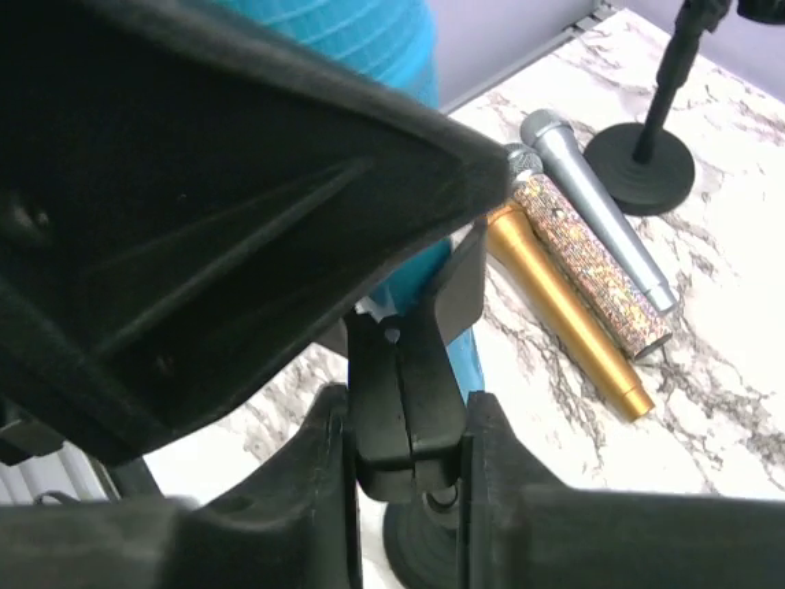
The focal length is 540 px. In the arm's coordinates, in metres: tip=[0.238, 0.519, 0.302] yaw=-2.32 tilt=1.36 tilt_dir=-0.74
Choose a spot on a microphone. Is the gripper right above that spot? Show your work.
Microphone: at (550, 133)
Where the gripper would land: (420, 402)
Offset right in the image ≈ 0.100 m
Offset up in the image ≈ 0.347 m
Image right, in the arm's axes = (cos(yaw), sin(yaw)) = (cos(-2.32), sin(-2.32)) = (-0.681, -0.732)
Image up, in the arm's axes = (-sin(yaw), cos(yaw)) = (0.732, -0.681)
Move = offset right × image right + offset up × image up = 0.100 × (-0.681, -0.732) + 0.347 × (0.732, -0.681) = (0.186, -0.310) m
Target = tip + move = (0.238, 0.519) + (0.186, -0.310) = (0.424, 0.209) m
Distance to move = √(0.186² + (-0.310)²) = 0.362 m
Lined up (within 0.02 m)? 0.362 ≥ 0.02, so no
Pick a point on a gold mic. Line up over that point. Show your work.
Gold mic: at (513, 243)
Where the gripper would land: (420, 402)
Offset right in the image ≈ 0.058 m
Offset up in the image ≈ 0.230 m
Image right, in the arm's axes = (cos(yaw), sin(yaw)) = (cos(-2.32), sin(-2.32)) = (-0.681, -0.732)
Image up, in the arm's axes = (-sin(yaw), cos(yaw)) = (0.732, -0.681)
Move = offset right × image right + offset up × image up = 0.058 × (-0.681, -0.732) + 0.230 × (0.732, -0.681) = (0.129, -0.199) m
Target = tip + move = (0.238, 0.519) + (0.129, -0.199) = (0.367, 0.320) m
Distance to move = √(0.129² + (-0.199)²) = 0.237 m
Lined up to begin with (within 0.02 m)? 0.237 ≥ 0.02, so no
